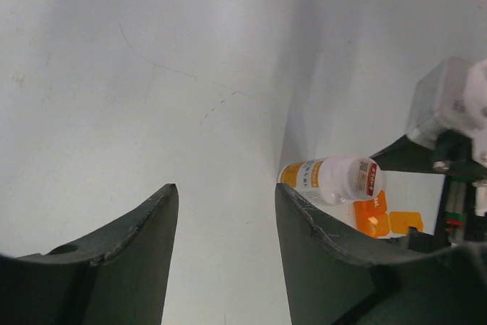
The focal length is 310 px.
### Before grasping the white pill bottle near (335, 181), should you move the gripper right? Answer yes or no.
yes

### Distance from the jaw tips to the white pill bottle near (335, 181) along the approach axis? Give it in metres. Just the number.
0.079

